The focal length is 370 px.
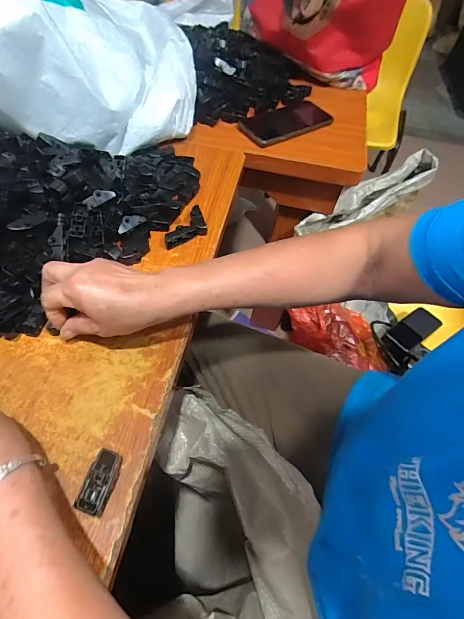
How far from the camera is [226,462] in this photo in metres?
0.448

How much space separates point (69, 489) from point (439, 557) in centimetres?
28.1

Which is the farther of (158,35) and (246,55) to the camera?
(246,55)

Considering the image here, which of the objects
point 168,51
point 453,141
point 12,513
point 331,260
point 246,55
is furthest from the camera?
point 453,141

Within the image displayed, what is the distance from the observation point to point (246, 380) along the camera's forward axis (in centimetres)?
53.7

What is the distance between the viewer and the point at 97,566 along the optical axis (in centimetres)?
29.9

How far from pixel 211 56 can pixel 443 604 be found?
31.91 inches

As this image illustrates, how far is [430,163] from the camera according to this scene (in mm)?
771

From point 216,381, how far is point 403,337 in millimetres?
401

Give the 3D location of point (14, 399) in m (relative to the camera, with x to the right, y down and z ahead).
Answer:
(-0.221, 0.089, 0.358)

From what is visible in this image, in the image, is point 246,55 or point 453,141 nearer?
point 246,55

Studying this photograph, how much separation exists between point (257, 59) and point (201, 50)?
12.2cm

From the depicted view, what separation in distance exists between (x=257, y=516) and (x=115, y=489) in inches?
7.51

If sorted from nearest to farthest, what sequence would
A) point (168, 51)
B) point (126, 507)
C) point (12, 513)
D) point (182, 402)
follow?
point (12, 513) → point (126, 507) → point (182, 402) → point (168, 51)

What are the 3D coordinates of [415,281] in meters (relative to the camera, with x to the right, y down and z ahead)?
(0.167, -0.028, 0.362)

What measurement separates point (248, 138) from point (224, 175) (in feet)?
0.349

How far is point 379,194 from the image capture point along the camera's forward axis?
777mm

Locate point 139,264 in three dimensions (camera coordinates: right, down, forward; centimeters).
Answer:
(-12.2, -6.0, 46.5)

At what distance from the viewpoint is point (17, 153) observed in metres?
0.446

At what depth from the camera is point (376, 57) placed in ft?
2.550

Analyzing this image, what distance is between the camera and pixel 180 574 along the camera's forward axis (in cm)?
74.4

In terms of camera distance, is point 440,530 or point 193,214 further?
point 193,214

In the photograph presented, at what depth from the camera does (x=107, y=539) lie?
309mm
